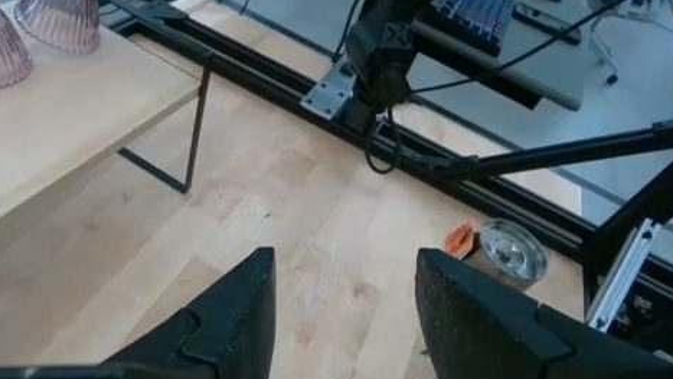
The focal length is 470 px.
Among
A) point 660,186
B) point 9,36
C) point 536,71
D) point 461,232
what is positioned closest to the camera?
point 9,36

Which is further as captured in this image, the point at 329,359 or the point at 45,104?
the point at 329,359

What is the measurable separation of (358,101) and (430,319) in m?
0.59

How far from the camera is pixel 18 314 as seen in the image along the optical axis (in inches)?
14.48

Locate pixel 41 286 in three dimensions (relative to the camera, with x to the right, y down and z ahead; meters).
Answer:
(-0.260, 0.085, 0.390)

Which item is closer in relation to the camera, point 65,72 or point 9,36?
point 9,36

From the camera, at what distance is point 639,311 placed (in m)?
0.67

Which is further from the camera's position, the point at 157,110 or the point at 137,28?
the point at 137,28

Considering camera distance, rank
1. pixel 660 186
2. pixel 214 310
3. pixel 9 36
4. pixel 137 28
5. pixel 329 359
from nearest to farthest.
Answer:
pixel 214 310, pixel 9 36, pixel 329 359, pixel 660 186, pixel 137 28

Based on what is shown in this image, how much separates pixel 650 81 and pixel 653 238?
373.2 centimetres

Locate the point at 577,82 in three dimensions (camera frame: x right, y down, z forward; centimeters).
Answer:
(46.2, -20.6, 93.1)

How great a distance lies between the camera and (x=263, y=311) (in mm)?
85

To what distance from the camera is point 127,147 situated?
53.0cm

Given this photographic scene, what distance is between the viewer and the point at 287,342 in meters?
0.44

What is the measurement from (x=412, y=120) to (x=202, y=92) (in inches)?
16.66

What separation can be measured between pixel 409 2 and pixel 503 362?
21.48 inches

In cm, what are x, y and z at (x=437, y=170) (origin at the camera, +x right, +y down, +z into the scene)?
(13.7, -2.6, 65.4)

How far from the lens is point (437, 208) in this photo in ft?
2.10

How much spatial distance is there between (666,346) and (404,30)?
0.56 m

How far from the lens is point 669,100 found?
3484mm

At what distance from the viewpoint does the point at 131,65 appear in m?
0.40

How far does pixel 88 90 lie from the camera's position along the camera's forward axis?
360mm

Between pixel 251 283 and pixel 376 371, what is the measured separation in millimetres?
398
